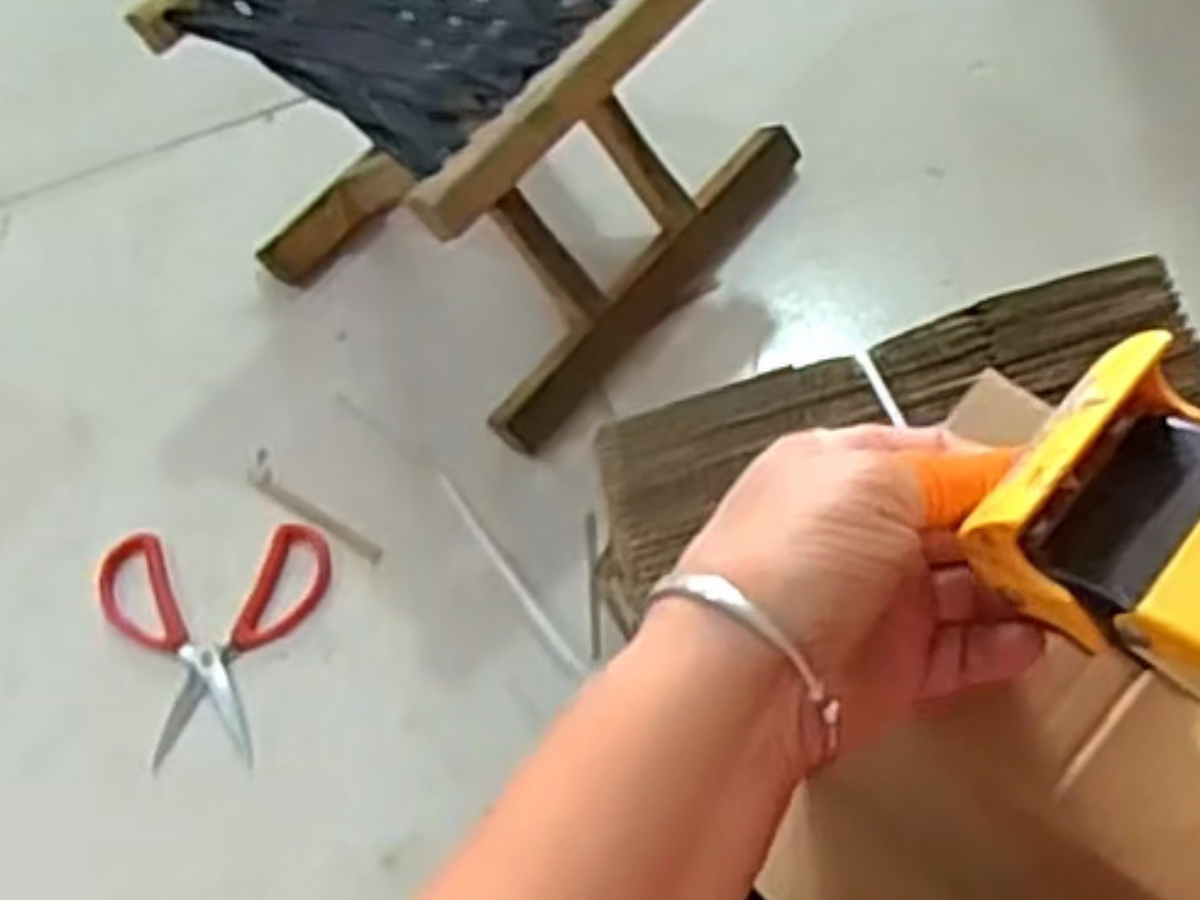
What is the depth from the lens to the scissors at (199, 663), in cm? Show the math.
Edge pixels: (153, 533), (153, 771)
Real size across the line of sight ≈ 14.9 cm
Size in the image = 771 - 533 = 238 px
Focal length ≈ 1430 px
Depth = focal length · real size / size in the image = 1430 · 14.9 / 238 = 89.5 cm
